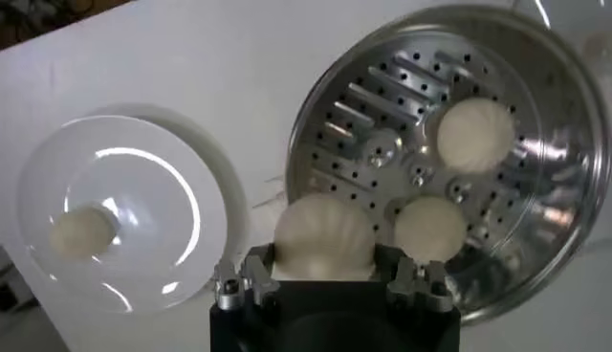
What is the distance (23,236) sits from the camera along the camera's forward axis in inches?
19.49

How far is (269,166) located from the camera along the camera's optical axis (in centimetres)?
49.0

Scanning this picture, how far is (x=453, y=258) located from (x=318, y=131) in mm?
226

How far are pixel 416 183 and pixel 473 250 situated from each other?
4.44 inches

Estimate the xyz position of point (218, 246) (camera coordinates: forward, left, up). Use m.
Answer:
(0.500, 0.146, -0.110)

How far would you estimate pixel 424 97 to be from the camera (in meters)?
0.335

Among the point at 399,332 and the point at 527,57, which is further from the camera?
the point at 527,57

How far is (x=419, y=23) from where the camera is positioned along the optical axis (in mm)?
253

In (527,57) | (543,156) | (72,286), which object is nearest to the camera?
(527,57)

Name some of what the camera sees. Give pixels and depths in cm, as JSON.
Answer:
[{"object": "tray", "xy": [397, 105], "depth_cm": 33.6}]

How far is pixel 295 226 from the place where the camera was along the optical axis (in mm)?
228

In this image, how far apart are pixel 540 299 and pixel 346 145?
51.3 centimetres

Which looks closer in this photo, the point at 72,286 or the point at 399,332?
the point at 399,332

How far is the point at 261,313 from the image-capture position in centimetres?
14.4

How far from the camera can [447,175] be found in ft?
1.163

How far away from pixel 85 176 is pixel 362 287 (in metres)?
0.494

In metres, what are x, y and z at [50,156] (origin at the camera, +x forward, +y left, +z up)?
(0.464, 0.388, 0.031)

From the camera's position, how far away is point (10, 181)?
18.94 inches
